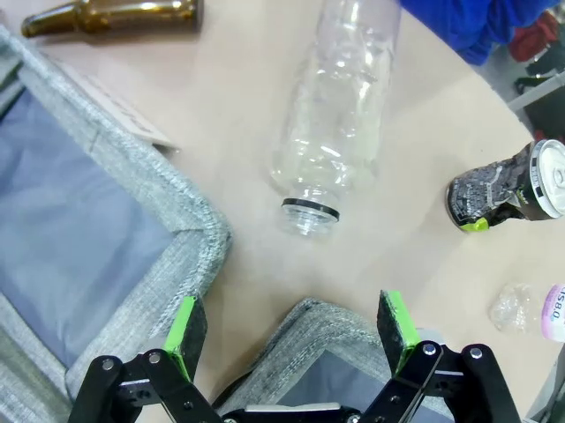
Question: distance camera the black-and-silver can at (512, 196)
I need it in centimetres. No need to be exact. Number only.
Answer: 20

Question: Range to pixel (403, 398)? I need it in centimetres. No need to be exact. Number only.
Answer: 7

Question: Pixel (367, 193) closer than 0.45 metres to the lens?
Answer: Yep

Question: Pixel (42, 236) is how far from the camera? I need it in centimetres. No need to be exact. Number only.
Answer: 22

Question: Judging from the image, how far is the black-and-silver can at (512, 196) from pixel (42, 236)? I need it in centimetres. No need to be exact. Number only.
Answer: 38

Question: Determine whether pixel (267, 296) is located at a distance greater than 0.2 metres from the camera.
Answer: Yep

